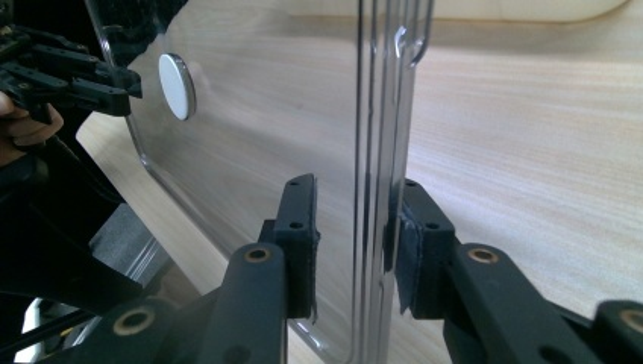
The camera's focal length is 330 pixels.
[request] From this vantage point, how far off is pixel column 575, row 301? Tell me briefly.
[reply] Somewhere near 124 millimeters.
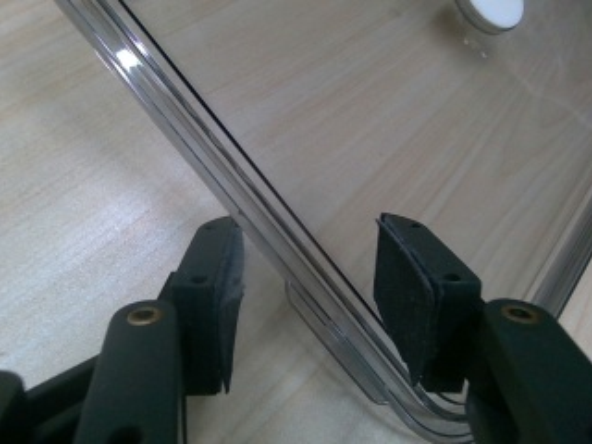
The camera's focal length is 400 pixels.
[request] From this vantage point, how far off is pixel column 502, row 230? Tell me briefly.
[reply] Somewhere near 159 millimeters.
